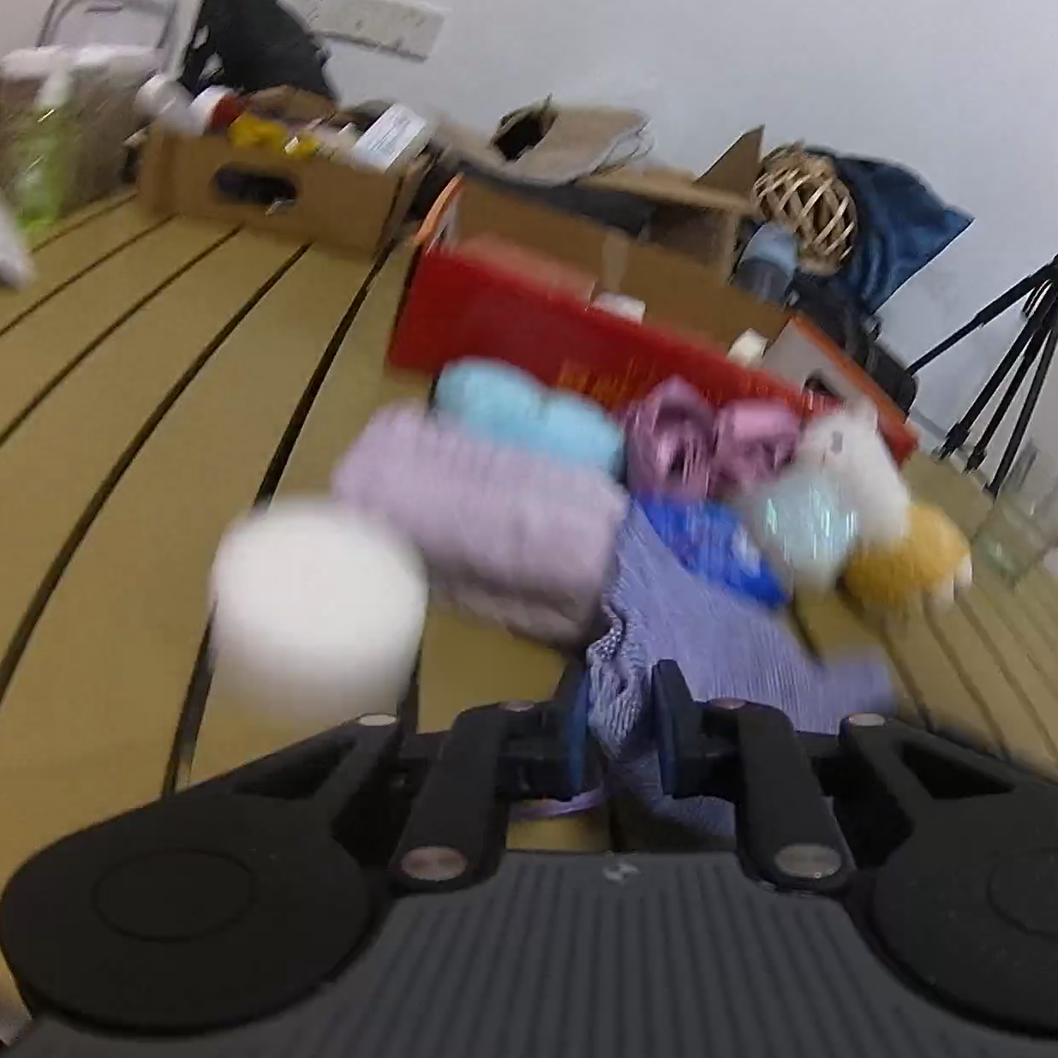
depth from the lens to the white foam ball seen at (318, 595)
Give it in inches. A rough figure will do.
6in
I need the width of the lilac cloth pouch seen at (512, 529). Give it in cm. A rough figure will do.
5cm
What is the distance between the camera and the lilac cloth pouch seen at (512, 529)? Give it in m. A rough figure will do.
0.19m
